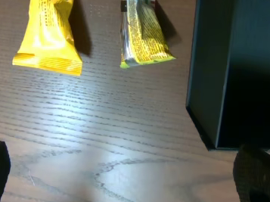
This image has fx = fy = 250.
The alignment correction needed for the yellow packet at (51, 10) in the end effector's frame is 0.06 m left and 0.03 m up.
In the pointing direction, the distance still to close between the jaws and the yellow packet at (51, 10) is 0.13 m.
